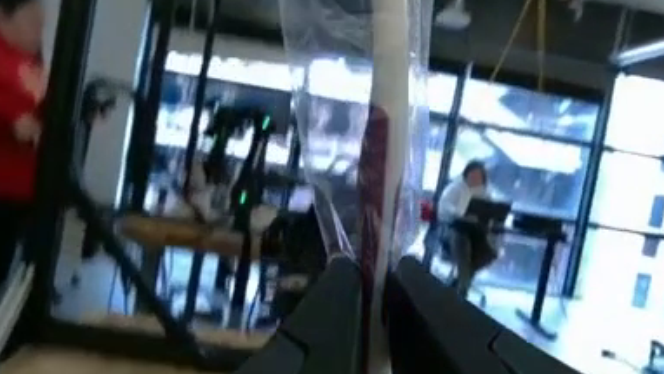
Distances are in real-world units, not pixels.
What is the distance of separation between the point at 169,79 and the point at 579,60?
3208mm

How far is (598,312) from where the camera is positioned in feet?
15.117

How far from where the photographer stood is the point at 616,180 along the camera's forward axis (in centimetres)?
463.6

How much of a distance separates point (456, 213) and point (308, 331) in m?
4.181

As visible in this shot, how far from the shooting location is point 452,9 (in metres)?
4.442

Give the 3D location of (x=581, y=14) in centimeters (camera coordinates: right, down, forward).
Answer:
(200.3, -138.1, 454.7)

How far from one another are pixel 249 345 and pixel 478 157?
4053mm

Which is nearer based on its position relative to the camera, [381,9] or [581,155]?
[381,9]

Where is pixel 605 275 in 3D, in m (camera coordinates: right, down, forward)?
(2.240, 0.726, 4.622)

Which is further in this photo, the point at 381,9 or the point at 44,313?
the point at 44,313

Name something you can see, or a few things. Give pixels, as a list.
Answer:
- clear wrapper (381, 75)

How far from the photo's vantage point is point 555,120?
15.139 ft

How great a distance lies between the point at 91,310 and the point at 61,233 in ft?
0.629

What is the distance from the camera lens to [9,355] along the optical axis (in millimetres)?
703

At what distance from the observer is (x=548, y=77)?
4.589 metres

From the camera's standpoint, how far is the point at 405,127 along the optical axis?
0.321ft

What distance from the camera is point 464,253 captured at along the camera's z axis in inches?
166.52

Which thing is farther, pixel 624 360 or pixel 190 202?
pixel 624 360
